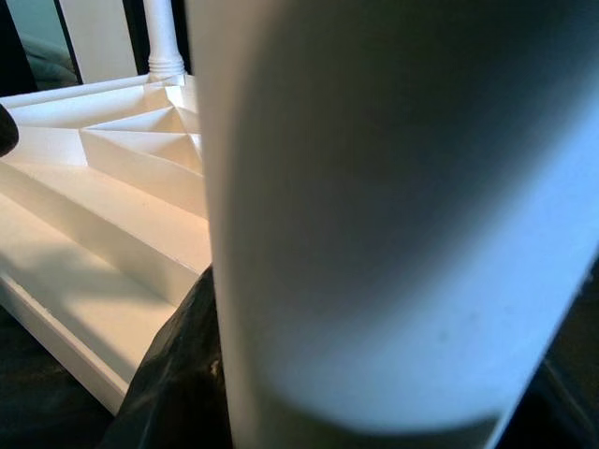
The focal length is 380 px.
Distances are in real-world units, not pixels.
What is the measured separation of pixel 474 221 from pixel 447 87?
0.67 inches

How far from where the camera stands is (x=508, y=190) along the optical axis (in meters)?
0.05

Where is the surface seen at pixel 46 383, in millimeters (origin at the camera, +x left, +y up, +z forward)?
(118, -76, 176)

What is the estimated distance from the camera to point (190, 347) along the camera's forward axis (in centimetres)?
6.1

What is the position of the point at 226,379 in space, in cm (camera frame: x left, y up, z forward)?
(1.2, -2.6, 6.2)

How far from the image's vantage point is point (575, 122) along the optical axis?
0.143 ft

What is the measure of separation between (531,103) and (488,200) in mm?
12

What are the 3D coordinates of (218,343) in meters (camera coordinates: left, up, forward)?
(0.013, -0.020, 0.062)

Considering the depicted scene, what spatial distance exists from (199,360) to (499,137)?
53mm

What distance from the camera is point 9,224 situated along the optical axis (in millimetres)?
249

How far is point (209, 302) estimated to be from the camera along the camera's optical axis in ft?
0.22

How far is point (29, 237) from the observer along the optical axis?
9.36 inches

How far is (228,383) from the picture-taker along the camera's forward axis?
62mm

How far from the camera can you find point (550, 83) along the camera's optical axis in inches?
1.61

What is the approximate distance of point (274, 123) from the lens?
0.05 metres

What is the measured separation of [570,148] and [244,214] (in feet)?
0.14

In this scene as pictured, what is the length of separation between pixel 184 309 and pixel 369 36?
5.3 centimetres
